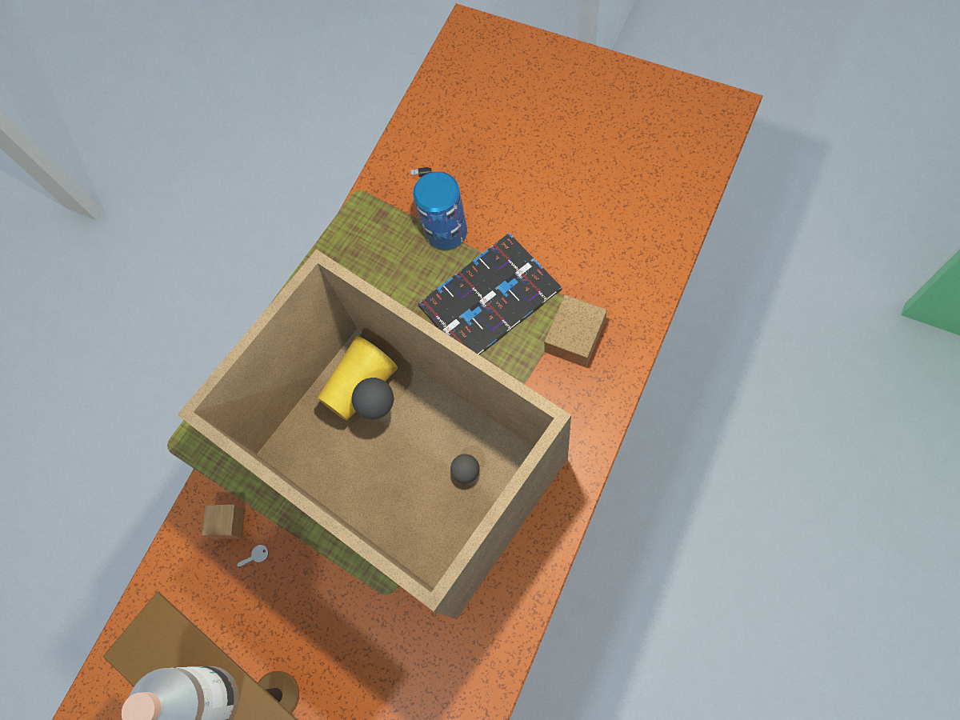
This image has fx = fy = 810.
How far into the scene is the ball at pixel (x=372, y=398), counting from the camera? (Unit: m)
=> 1.068
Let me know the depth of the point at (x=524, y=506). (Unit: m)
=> 1.008
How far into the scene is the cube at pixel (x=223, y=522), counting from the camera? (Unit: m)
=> 1.089
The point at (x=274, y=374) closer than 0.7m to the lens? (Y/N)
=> N
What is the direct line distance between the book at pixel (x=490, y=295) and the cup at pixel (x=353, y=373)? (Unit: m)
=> 0.239
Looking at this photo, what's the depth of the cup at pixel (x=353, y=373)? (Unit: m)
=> 1.111
